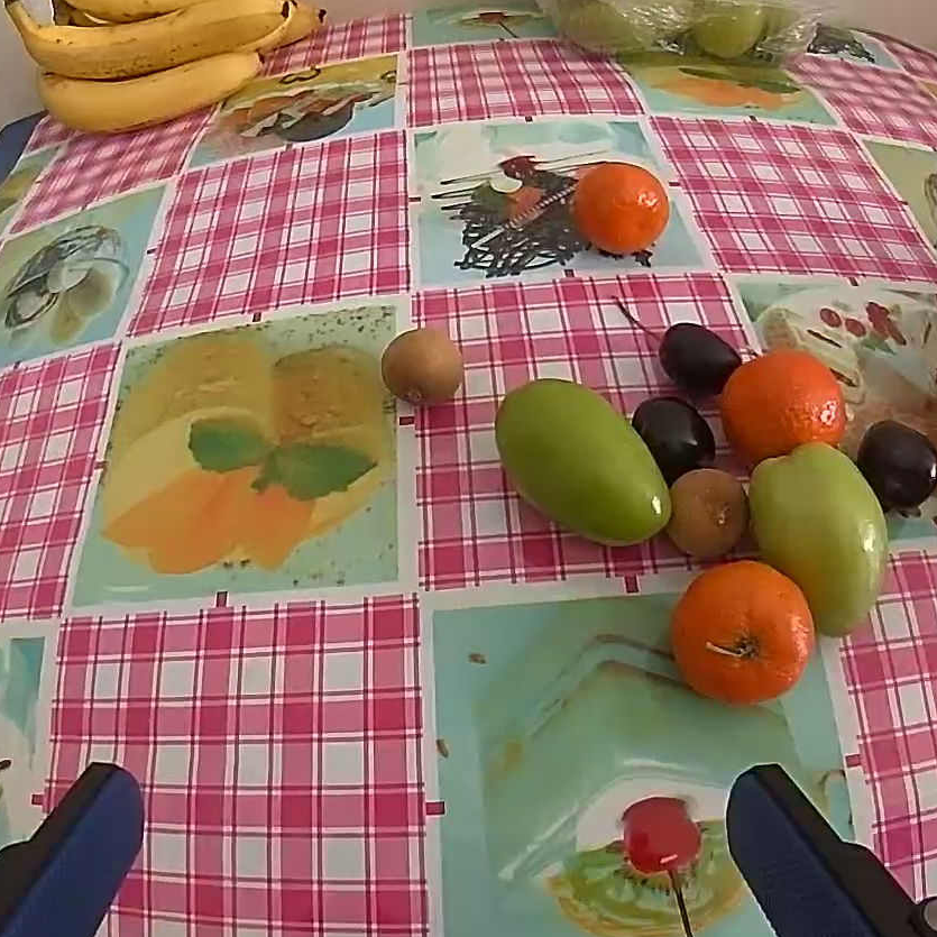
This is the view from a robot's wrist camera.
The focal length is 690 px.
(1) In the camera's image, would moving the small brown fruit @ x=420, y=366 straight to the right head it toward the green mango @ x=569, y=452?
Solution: yes
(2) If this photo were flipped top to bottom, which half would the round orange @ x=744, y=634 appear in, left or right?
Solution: right
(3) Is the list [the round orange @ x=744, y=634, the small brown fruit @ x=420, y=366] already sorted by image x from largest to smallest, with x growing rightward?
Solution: yes
